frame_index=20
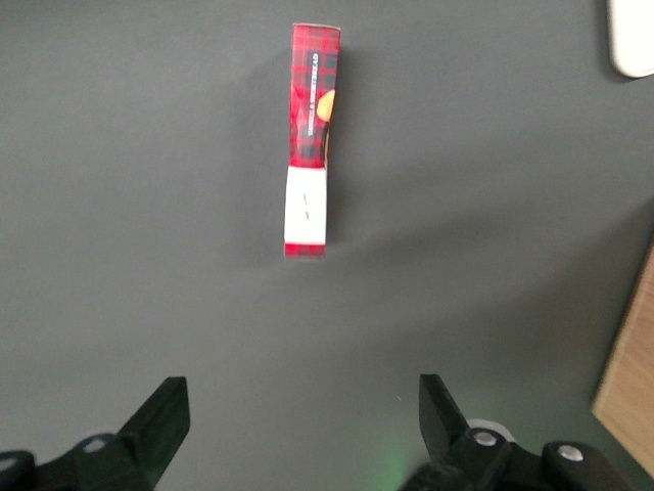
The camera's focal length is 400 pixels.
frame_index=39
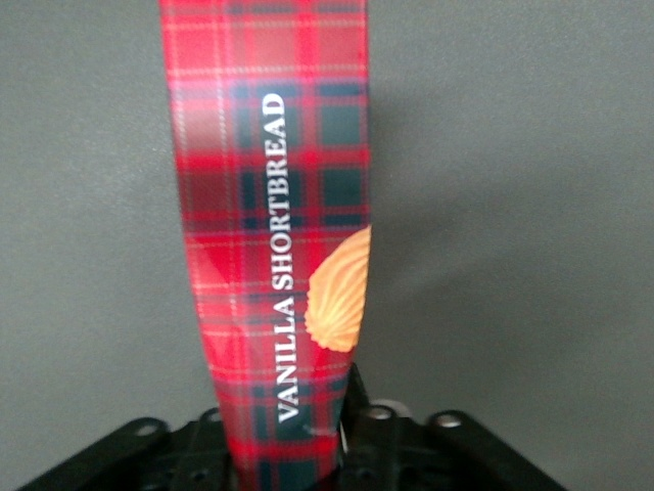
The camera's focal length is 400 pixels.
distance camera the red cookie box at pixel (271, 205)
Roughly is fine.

The red cookie box at pixel (271, 205) is at a depth of 3 inches.

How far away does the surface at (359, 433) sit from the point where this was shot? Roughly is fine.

In camera coordinates, the surface at (359, 433) has a depth of 4 inches.

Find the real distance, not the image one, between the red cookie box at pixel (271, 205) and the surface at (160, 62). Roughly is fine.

Straight-line distance, the red cookie box at pixel (271, 205) to the surface at (160, 62): 5 inches.

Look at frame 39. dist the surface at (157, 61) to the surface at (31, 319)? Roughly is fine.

The Euclidean distance from the surface at (157, 61) to the surface at (31, 319) measures 5 inches.

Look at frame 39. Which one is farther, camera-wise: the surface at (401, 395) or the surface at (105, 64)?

As for the surface at (401, 395) and the surface at (105, 64), the farther away is the surface at (401, 395).

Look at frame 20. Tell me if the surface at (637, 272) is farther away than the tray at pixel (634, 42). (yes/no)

yes

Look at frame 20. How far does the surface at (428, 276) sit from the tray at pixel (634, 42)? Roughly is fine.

The tray at pixel (634, 42) and the surface at (428, 276) sit about 14 inches from each other.

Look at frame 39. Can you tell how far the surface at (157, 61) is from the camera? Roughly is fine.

The range from the camera to the surface at (157, 61) is 7 inches.

